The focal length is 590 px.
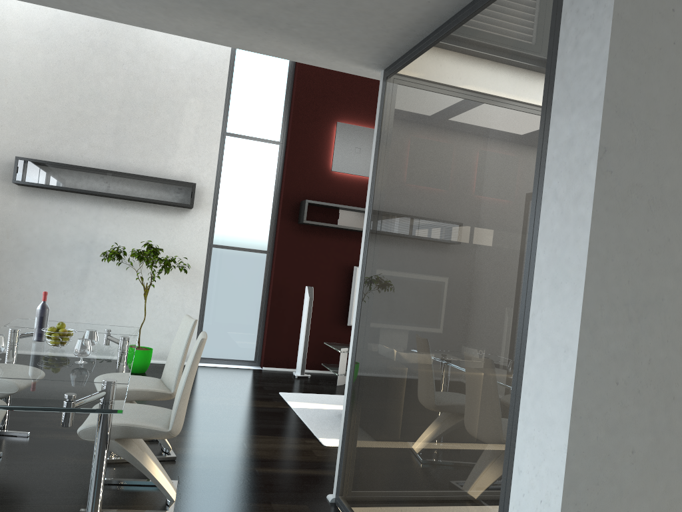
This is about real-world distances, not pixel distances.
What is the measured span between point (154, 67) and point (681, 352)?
700cm

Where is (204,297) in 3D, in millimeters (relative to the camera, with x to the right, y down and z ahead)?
(-1807, 541, 7798)

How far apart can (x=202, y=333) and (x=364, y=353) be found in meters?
0.97

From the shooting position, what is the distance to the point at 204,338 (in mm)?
3298

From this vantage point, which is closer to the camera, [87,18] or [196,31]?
[196,31]

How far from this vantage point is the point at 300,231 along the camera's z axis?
7.96 meters

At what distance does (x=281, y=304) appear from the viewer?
789 cm

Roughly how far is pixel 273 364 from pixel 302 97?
360 cm

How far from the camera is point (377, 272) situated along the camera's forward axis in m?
3.41

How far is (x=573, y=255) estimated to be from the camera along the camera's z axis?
1.82 m

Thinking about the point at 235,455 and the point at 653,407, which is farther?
the point at 235,455

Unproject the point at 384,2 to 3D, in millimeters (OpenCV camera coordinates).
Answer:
(205, -1193, 2781)

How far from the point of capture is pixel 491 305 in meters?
2.24

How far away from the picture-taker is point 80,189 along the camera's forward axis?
687cm

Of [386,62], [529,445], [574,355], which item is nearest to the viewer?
[574,355]

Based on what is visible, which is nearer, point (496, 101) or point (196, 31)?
point (496, 101)

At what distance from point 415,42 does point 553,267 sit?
1.79 meters

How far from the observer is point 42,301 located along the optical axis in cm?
387

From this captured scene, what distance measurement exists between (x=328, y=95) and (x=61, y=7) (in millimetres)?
5036

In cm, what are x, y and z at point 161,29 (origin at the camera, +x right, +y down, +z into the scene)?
(-105, -132, 344)

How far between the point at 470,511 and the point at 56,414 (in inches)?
151

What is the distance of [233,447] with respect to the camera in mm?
4467

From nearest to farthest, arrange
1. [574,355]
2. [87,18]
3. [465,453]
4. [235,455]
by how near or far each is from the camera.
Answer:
[574,355] < [465,453] < [235,455] < [87,18]
